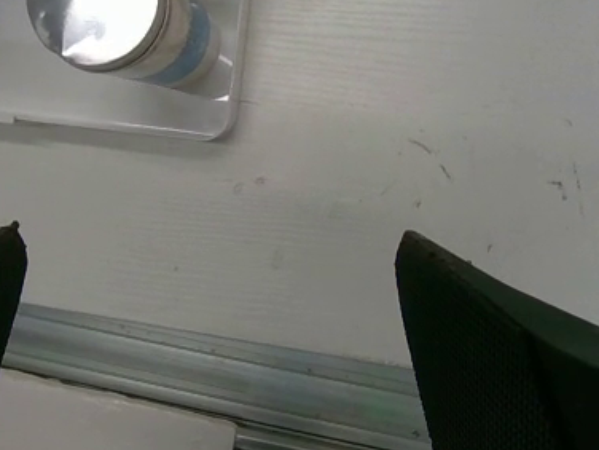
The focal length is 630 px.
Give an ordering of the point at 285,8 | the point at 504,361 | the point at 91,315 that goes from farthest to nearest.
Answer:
the point at 91,315 → the point at 285,8 → the point at 504,361

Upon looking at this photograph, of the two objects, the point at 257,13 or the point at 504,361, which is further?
the point at 257,13

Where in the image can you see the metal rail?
(250, 364)

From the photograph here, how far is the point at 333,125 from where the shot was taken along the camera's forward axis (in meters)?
0.396

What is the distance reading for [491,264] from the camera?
1.334 feet

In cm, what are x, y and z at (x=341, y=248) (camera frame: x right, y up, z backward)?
(2.6, -1.4, -40.9)

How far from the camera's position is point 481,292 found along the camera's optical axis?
10.9 cm

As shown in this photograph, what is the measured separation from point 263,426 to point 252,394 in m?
0.024

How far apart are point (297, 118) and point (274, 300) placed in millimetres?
119

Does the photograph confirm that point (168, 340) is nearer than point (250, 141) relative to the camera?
No

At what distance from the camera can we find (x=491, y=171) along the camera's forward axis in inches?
15.65

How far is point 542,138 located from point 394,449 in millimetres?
224

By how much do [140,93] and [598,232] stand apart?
0.978ft

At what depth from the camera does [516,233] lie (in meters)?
0.403

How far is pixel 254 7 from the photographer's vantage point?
38.7 centimetres

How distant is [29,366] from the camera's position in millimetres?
439

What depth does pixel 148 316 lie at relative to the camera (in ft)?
1.382

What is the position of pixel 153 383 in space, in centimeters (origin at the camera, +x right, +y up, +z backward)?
(-10.1, -10.9, -43.1)
